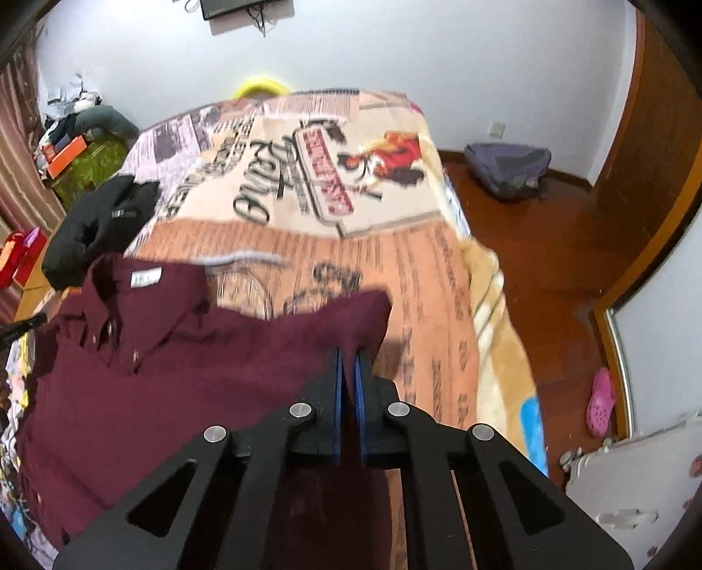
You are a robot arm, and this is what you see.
shirt pixel: [153, 373]
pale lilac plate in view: No
pixel of the grey bag: [509, 169]
the printed bed blanket at [333, 176] range from camera (inches): 16.5
distance from camera to the surface at [505, 135] (inches): 44.6
